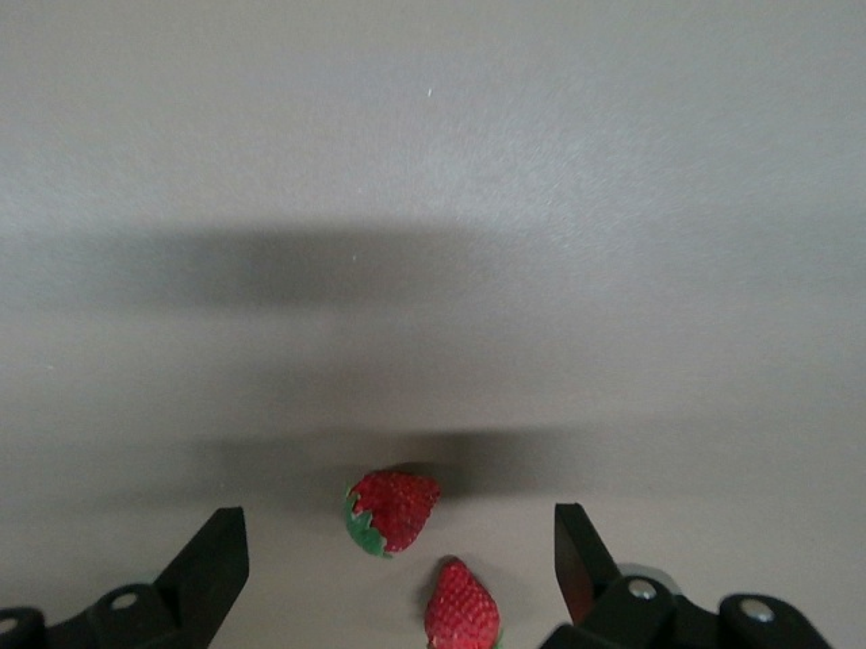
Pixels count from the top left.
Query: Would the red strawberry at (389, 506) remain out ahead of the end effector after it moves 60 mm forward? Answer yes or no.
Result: no
